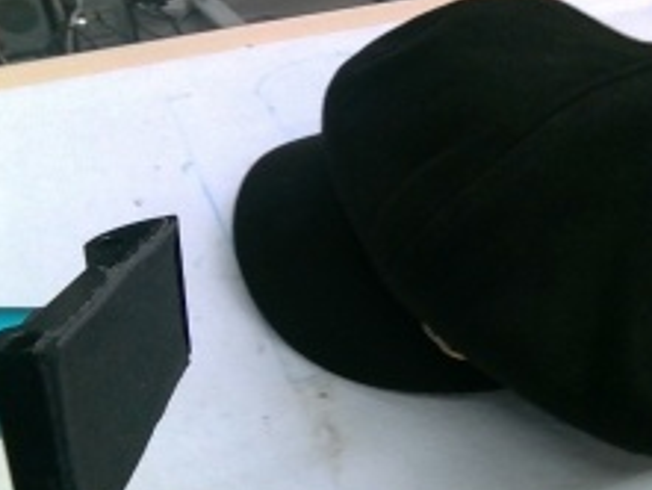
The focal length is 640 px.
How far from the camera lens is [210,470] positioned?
21.5 centimetres

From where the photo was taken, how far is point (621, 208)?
7.15 inches

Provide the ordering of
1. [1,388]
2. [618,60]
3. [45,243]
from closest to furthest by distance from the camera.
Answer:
[1,388] → [618,60] → [45,243]

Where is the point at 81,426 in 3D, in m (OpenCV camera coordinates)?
(-0.027, 0.020, 0.073)

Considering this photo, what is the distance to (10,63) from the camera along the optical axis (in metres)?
1.33

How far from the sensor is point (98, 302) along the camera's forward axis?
3.04 inches

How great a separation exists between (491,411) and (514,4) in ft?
0.49

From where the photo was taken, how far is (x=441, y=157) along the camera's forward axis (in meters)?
0.20

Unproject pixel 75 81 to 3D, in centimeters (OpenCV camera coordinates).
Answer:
(-15.0, -9.8, 39.0)

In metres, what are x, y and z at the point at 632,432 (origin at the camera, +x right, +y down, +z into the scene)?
(0.090, 0.055, 0.184)

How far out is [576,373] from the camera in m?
0.18

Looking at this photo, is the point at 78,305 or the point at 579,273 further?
the point at 579,273

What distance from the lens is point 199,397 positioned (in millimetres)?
235

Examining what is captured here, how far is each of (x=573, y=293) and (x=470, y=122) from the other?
6.2cm

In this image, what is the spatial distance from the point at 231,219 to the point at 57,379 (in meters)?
0.23

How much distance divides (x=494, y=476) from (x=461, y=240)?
3.20 inches

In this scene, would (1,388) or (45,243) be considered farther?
(45,243)

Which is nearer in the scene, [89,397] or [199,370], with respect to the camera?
[89,397]

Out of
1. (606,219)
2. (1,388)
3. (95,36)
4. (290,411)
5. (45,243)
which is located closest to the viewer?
(1,388)

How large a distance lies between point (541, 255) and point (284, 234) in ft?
0.41

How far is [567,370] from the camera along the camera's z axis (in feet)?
0.61

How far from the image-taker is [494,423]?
0.23m

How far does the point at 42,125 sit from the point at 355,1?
5.670 feet
